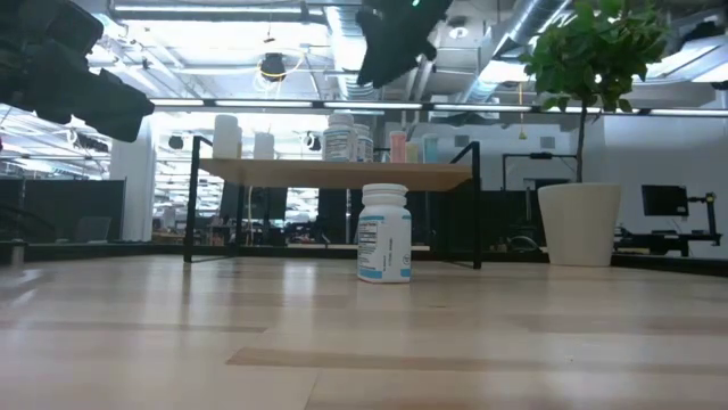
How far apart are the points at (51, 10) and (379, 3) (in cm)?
36.4
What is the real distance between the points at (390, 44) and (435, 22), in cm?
9.0
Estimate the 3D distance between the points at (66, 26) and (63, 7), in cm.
2.0
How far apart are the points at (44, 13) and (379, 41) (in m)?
0.33
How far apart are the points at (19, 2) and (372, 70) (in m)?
0.38
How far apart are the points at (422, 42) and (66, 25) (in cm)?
40.4
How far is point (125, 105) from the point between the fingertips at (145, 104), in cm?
1.7
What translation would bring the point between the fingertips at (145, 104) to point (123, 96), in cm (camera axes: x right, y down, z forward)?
-1.2, -0.4, -1.3
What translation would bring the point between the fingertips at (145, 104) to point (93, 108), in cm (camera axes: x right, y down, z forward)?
-3.6, 0.8, -1.6
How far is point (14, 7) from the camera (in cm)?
35.9
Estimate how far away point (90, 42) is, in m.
0.38
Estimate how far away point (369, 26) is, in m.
0.45
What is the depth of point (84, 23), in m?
0.36
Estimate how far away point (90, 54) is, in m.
0.39
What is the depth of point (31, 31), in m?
0.33
